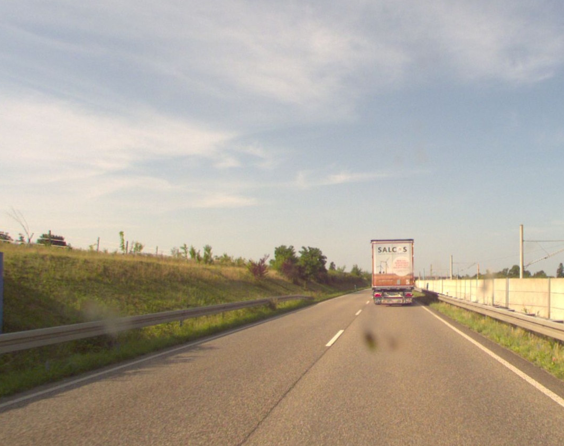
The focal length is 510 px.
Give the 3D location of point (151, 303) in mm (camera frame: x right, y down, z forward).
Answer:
(-5278, 3416, 22963)

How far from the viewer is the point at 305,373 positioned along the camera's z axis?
28.2ft

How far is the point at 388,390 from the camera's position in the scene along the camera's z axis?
685 centimetres

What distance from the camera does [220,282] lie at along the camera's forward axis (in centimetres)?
3744

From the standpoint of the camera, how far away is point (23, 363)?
952 centimetres

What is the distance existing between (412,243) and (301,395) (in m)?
24.0

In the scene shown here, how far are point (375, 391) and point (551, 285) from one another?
101ft

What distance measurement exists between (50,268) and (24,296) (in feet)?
16.3

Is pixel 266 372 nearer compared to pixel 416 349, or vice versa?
pixel 266 372

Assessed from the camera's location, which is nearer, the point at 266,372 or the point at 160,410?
the point at 160,410

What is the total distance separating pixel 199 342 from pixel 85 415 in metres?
7.83

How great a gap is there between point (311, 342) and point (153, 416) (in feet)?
24.6

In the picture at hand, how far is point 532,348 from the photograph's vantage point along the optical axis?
31.0 ft

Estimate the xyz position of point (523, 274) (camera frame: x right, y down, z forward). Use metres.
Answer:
(20.21, 4.10, 39.87)

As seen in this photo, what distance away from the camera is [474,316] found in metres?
17.4

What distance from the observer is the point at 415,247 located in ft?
96.4

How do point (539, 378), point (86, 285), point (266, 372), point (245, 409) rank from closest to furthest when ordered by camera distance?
1. point (245, 409)
2. point (539, 378)
3. point (266, 372)
4. point (86, 285)

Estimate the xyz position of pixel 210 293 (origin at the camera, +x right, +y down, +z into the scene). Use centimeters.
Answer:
(-398, 419, 3170)

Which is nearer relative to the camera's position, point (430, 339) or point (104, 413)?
point (104, 413)

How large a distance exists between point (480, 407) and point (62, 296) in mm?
15805

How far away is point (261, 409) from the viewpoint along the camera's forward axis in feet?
20.0

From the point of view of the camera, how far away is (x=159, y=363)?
10.6m

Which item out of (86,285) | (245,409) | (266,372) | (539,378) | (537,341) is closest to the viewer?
(245,409)
